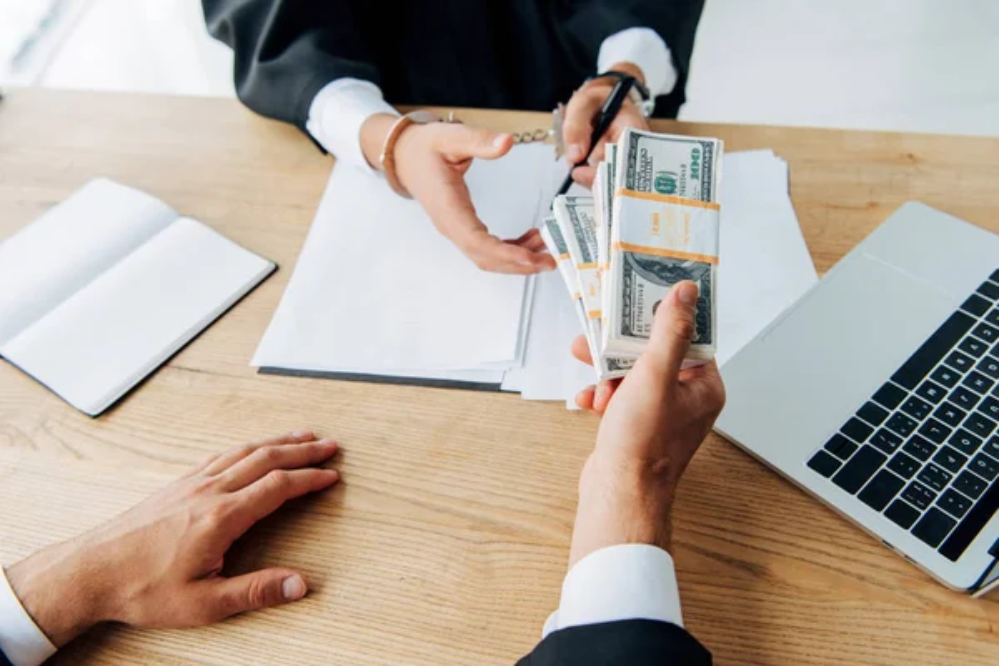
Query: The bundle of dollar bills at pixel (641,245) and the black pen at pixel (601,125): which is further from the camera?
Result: The black pen.
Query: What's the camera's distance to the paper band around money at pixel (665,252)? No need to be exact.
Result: 60 cm.
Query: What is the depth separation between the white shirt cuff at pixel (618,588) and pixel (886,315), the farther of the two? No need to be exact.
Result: 14 cm.
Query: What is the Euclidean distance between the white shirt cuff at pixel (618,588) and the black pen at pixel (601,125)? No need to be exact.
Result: 40 cm.
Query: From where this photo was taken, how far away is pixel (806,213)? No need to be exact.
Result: 76 cm.
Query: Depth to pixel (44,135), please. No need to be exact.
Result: 91 cm.
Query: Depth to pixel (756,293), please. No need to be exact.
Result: 71 cm.
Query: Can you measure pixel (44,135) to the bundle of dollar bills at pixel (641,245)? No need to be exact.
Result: 62 cm.
